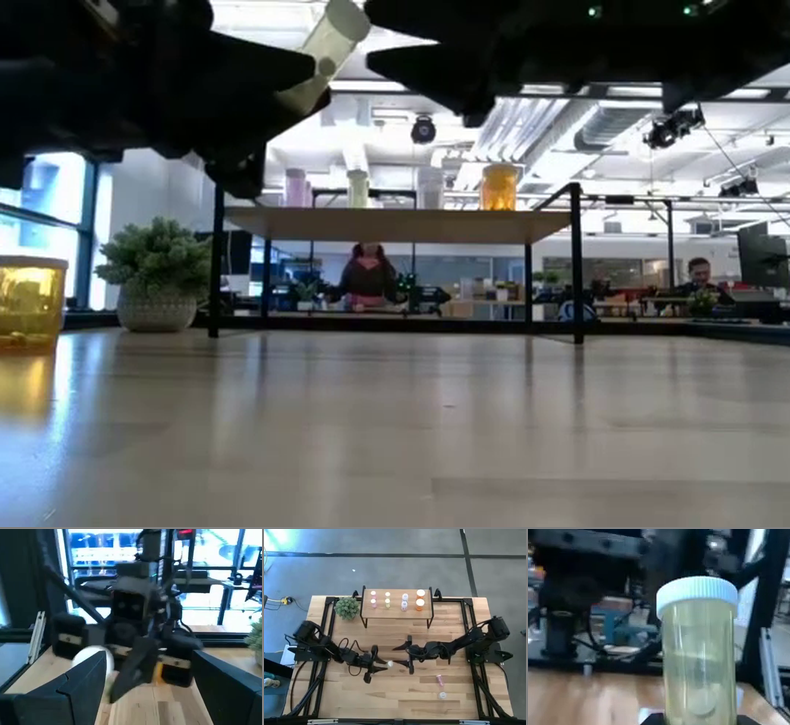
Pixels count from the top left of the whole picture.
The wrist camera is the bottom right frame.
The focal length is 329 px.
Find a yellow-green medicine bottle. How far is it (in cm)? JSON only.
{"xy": [697, 682], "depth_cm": 9.5}
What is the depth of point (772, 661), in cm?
59.1
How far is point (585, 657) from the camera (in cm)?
57.6
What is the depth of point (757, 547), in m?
0.570
